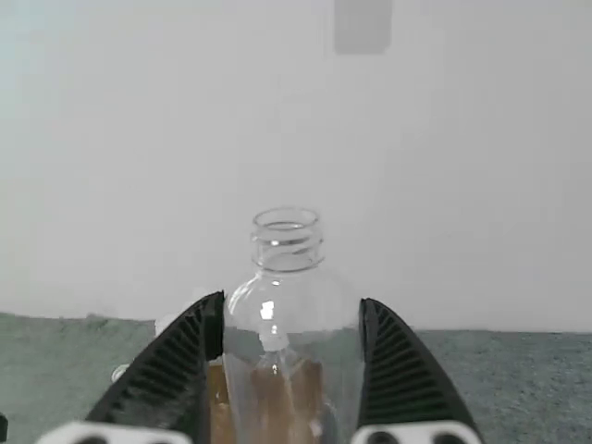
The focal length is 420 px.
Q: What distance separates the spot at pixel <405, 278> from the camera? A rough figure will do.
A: about 53 centimeters
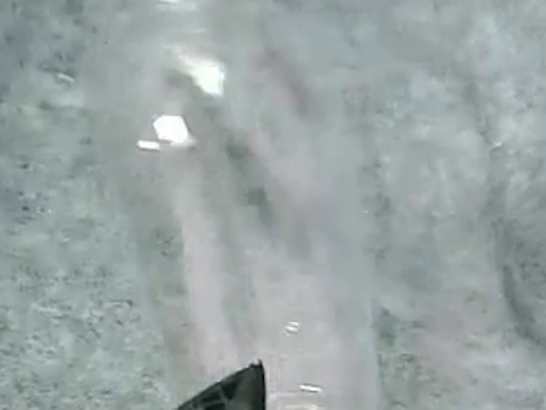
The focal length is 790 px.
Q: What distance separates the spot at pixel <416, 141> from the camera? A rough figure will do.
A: about 16 centimeters
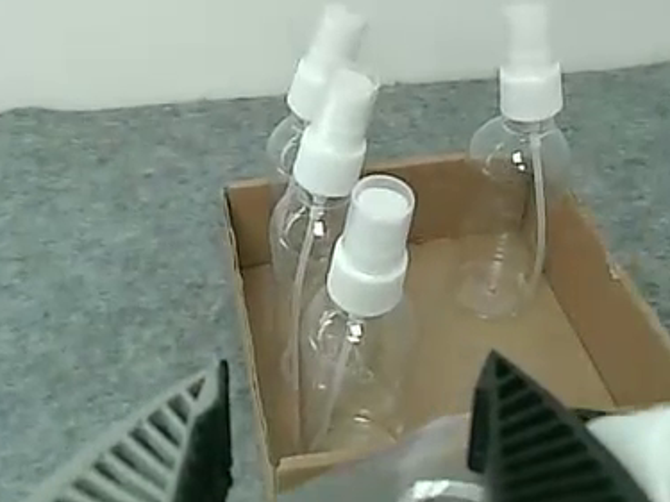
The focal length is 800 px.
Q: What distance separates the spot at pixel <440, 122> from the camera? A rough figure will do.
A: about 56 centimeters
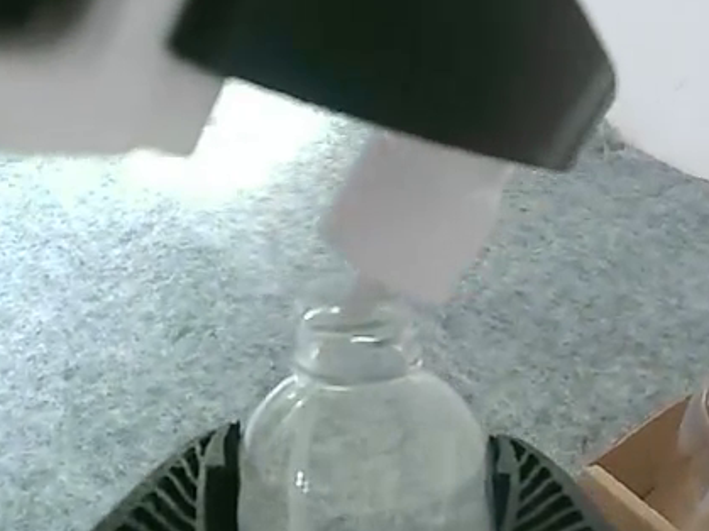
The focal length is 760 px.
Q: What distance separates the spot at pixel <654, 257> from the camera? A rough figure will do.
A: about 38 centimeters
